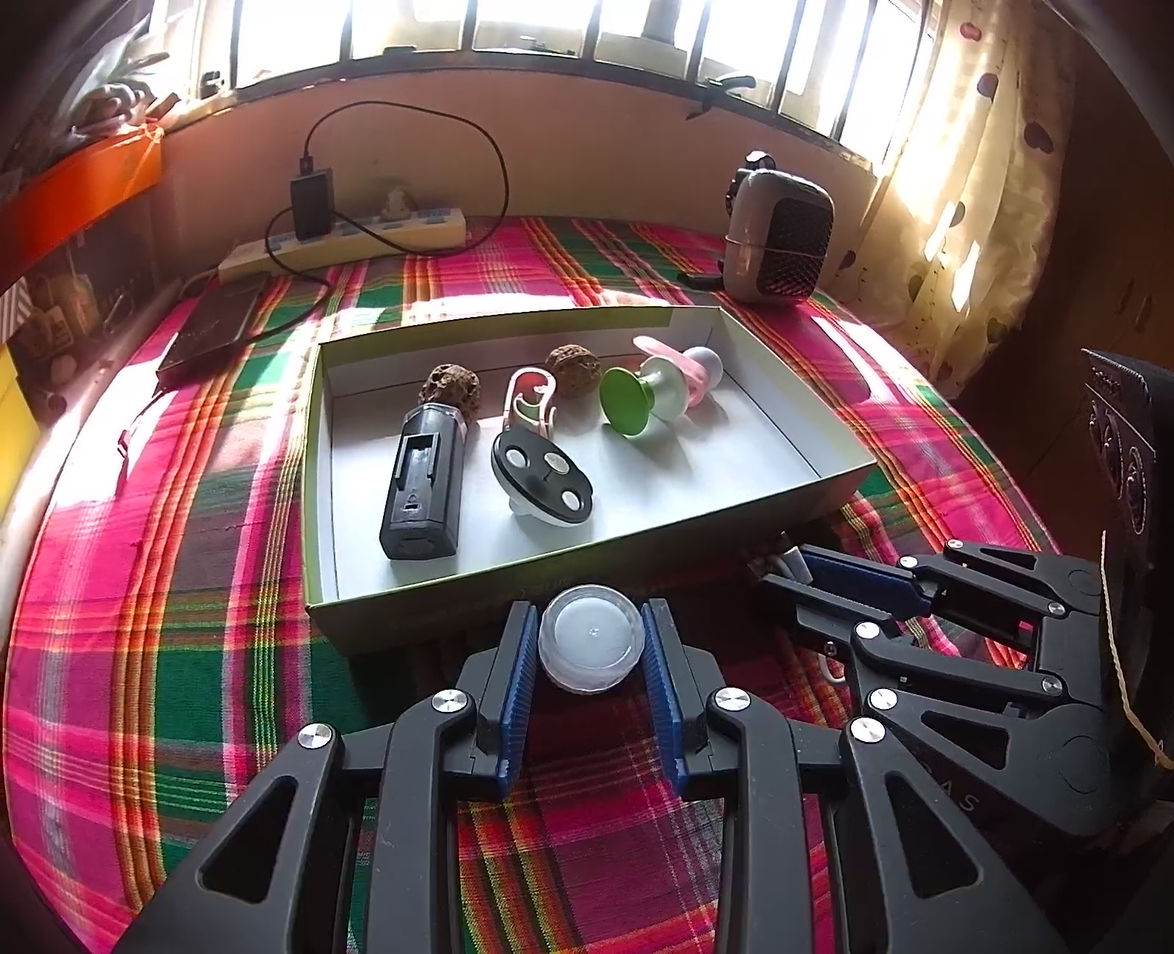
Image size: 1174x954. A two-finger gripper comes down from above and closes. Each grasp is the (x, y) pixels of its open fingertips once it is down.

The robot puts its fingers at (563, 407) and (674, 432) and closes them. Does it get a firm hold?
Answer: No

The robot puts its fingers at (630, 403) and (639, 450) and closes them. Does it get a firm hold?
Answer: No

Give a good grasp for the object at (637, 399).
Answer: [[580, 385], [663, 459]]

